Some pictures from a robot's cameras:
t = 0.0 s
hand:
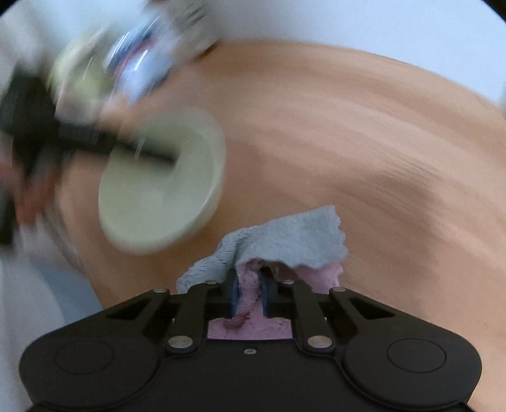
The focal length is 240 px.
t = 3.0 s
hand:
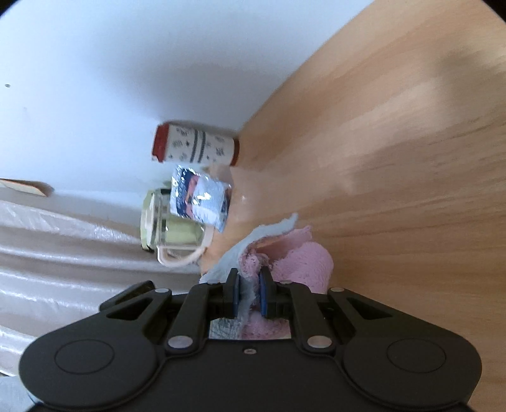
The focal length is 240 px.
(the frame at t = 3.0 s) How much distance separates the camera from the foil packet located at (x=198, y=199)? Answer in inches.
21.1
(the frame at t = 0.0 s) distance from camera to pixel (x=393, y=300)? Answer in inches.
5.6
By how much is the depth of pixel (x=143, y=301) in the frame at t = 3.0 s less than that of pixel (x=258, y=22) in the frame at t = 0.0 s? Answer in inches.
9.4
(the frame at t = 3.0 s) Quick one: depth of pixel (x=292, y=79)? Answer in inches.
12.0
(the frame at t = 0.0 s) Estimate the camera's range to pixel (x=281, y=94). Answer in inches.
11.5
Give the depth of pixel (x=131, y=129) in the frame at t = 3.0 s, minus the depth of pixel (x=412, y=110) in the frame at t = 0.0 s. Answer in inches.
10.5
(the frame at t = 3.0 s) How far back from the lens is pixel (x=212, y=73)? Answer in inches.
12.2
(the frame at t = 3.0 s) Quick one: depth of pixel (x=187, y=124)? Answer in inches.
18.1
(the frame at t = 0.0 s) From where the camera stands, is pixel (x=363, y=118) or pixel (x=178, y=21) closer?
pixel (x=363, y=118)
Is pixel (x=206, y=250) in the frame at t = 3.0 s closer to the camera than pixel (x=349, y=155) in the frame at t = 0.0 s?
no
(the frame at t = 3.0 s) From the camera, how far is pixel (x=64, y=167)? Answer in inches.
23.8
